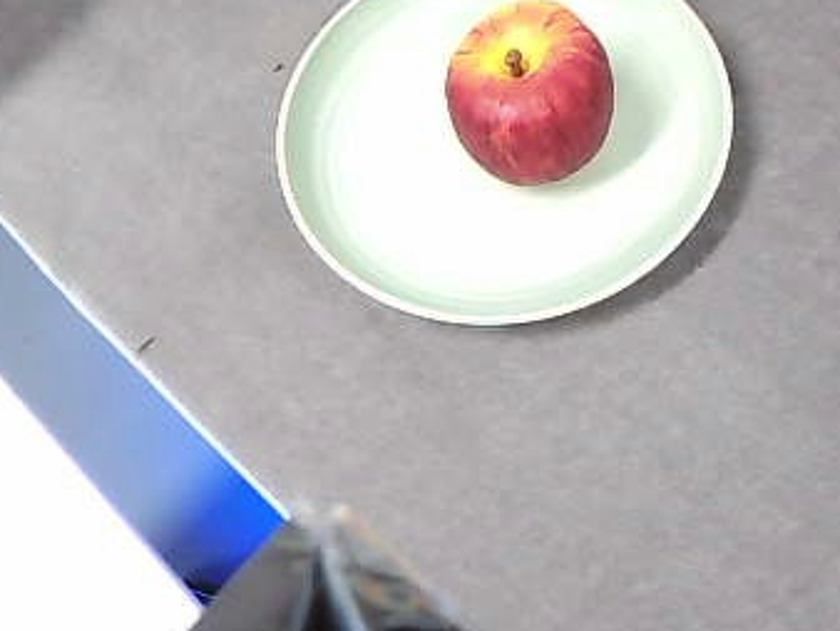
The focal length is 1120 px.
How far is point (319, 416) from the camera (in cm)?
48.7
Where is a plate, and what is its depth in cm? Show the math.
Location: (436, 237)
Edges: (279, 132), (729, 132)
Size in pixels = 729 - 279 = 450 px
True size ≈ 20.1 cm
Distance from the camera = focal length * true size / size in pixels = 1120 * 20.1 / 450 = 50.0 cm
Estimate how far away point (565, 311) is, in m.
0.460
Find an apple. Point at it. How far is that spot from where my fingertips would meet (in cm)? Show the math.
Where the fingertips would meet: at (319, 543), depth ≈ 13.4 cm
Apple: at (530, 88), depth ≈ 44.9 cm
Ahead = object depth - fingertip depth = 44.9 - 13.4 = 31.5 cm
Right of the fingertips ≈ 8.4 cm
Down from the fingertips ≈ -12.2 cm
Distance = sqrt(ahead^2 + right^2 + down^2) = sqrt(31.5^2 + 8.4^2 + (-12.2)^2) = 34.8 cm
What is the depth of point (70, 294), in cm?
53.3
